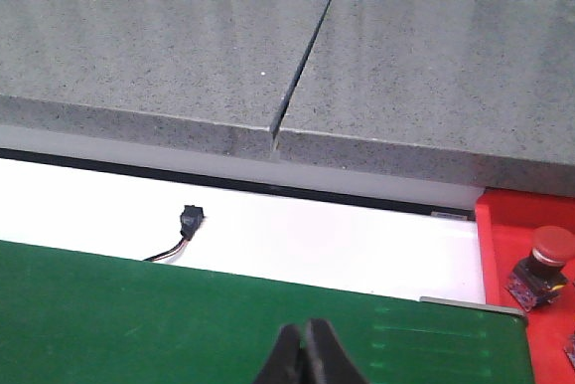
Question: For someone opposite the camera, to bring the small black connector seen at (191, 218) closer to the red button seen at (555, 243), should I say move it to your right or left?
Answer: left

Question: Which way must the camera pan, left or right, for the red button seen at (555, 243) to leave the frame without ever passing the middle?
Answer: left

